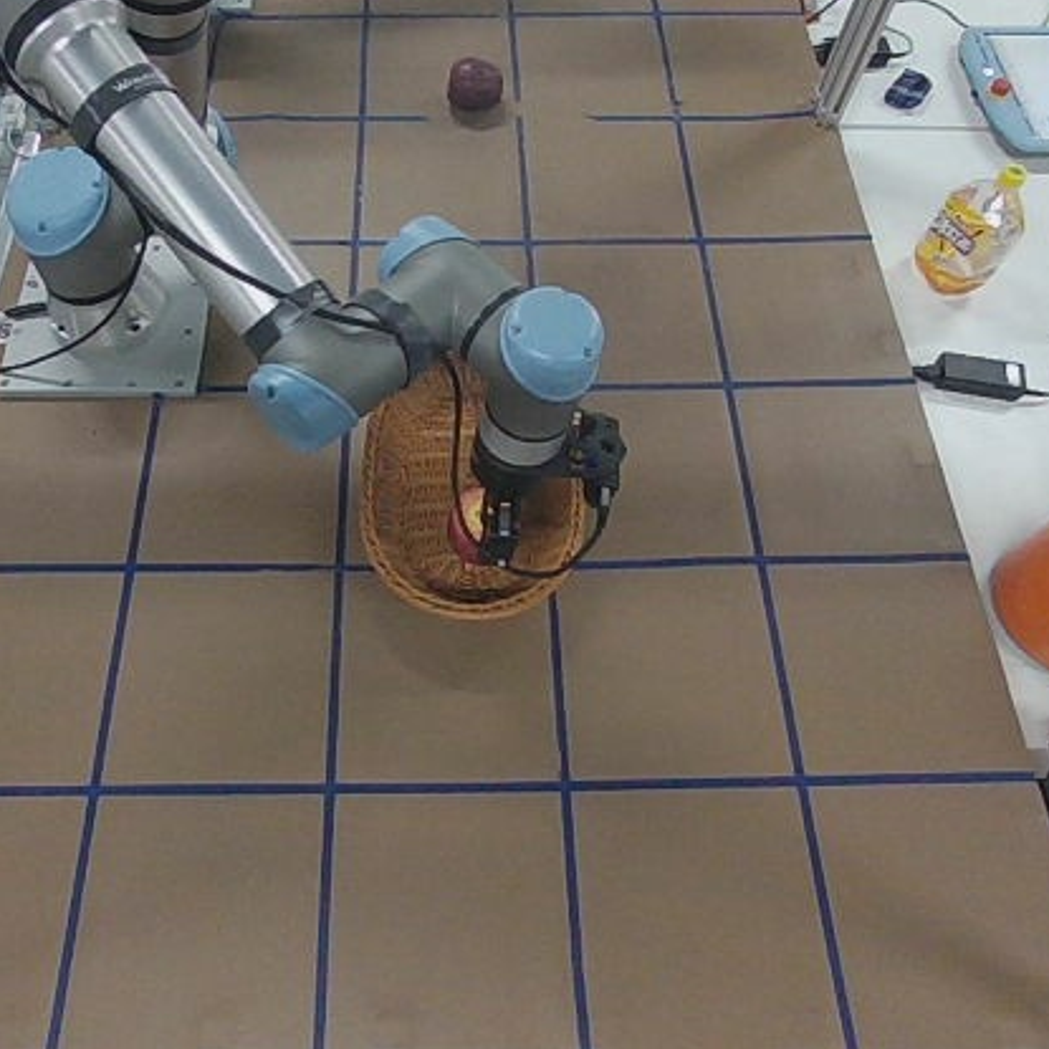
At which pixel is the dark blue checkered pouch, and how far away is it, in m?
(906, 92), 1.522 m
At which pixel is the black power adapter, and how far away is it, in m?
(961, 372), 1.258 m
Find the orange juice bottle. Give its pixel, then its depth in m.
(976, 226), 1.252 m
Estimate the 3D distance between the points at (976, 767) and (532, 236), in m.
0.821
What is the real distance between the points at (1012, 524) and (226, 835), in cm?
99.5
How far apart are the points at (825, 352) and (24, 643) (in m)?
1.021
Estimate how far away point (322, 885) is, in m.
0.901
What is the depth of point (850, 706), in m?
0.978
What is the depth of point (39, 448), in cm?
113.8
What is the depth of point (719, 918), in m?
0.882
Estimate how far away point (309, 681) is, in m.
0.999
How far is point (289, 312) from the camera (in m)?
0.673
